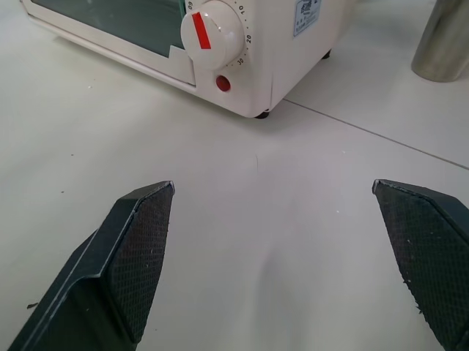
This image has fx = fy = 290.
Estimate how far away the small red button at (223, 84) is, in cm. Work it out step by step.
Actual size ~ 1.3 cm
Endpoints: (216, 77), (229, 90)
Size in pixels = sqrt((229 - 216)**2 + (90 - 77)**2) = 18 px
Distance = focal length * actual size / size in pixels = 290 * 1.3 / 18 = 20.9 cm
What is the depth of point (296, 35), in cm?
20.6
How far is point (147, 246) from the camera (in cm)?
7.6
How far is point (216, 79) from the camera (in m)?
0.210
